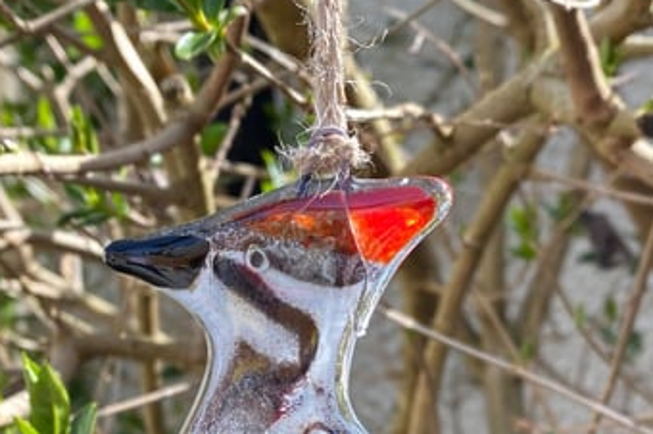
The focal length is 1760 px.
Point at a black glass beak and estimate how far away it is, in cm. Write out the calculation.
Location: (160, 258)
Opposite edges: (104, 258), (206, 256)
Apparent size = sqrt((206 - 104)^2 + (258 - 256)^2) = 102 px
True size ≈ 1.7 cm
Depth = focal length * true size / apparent size = 1760 * 1.7 / 102 = 29.3 cm
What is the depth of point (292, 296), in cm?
29.9
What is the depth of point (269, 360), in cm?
30.1
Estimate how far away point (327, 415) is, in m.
0.301
